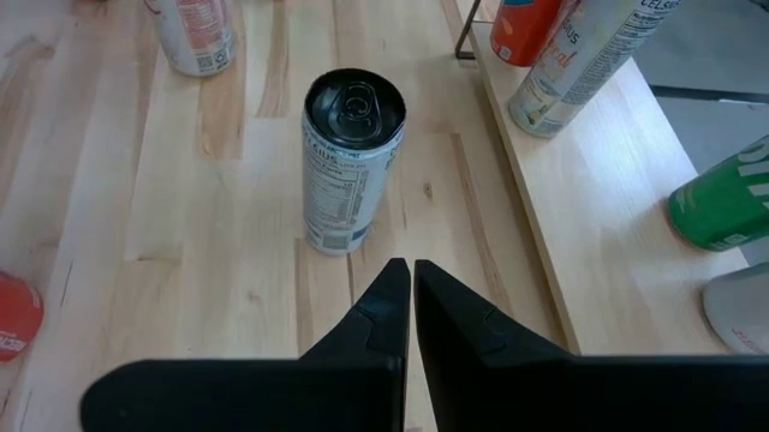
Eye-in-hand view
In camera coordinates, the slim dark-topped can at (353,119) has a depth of 20.5 centimeters.
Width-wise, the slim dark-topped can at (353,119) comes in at 5.0 centimeters.
